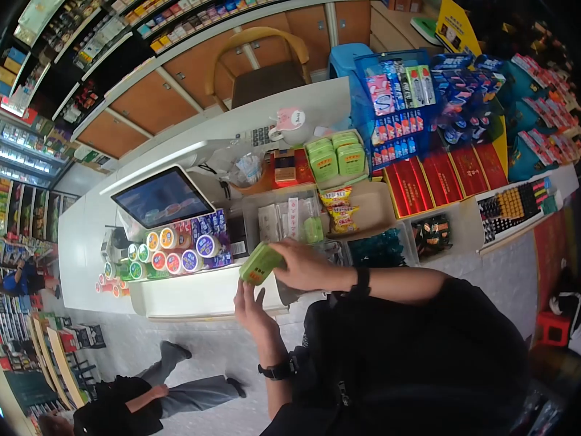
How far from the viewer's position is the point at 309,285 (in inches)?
14.30

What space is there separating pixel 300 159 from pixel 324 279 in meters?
0.334

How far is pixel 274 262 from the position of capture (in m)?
0.475

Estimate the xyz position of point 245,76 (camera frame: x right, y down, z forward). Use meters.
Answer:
(-0.325, -1.067, 1.406)

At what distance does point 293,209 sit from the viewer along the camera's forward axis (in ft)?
1.995

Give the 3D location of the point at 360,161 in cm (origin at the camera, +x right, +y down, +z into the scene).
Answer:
(16.1, -12.9, 48.8)

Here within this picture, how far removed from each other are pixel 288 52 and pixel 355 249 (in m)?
1.304

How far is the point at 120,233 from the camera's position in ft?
2.200

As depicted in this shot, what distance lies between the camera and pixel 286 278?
0.387 m

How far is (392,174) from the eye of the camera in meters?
0.522

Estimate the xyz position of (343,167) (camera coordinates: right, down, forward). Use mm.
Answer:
(127, -119, 510)

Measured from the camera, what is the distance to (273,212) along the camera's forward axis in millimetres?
626

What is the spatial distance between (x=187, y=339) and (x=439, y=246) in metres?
1.894

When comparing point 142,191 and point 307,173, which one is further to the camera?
point 307,173

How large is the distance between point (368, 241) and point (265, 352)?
470 mm

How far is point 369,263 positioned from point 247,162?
0.494 m

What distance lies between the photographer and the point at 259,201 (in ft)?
2.058

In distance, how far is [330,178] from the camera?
53.8cm

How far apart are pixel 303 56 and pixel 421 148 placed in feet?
2.621
